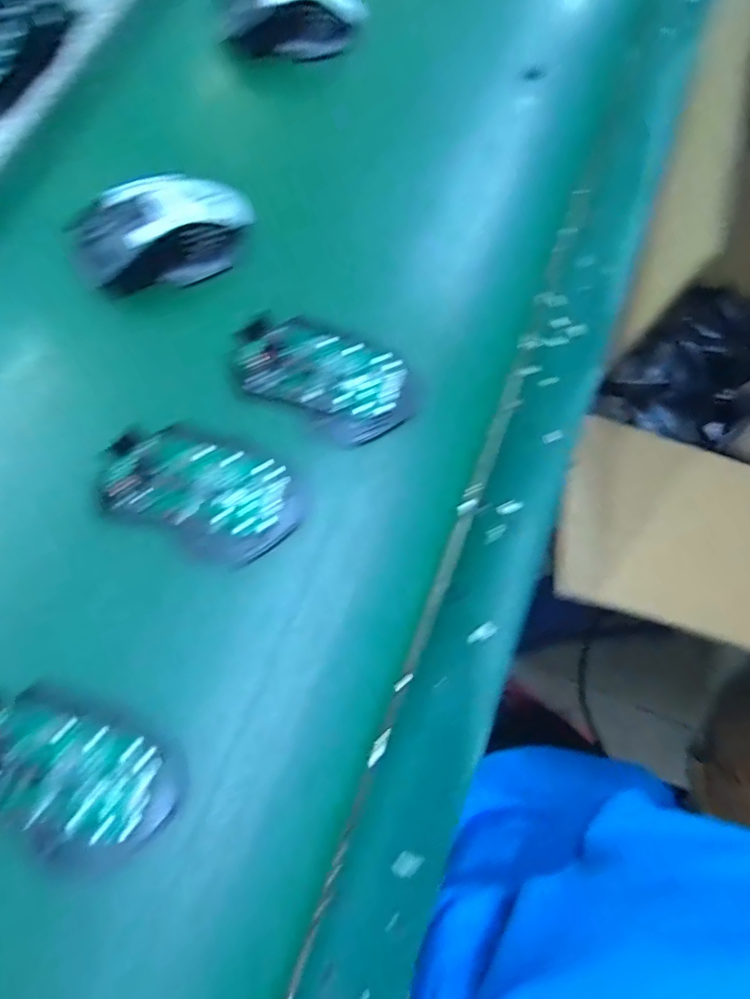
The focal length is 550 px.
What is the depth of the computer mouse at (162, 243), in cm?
37.0
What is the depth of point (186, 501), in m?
0.317
